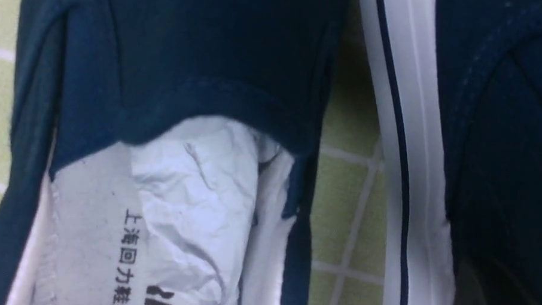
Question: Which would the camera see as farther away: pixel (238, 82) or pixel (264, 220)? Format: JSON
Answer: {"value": "pixel (264, 220)"}

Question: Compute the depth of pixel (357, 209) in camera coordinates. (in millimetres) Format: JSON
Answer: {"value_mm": 190}

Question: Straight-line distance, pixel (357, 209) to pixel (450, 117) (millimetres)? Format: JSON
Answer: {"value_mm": 64}

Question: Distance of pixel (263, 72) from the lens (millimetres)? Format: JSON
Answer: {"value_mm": 94}

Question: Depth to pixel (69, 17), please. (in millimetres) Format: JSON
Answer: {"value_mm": 119}

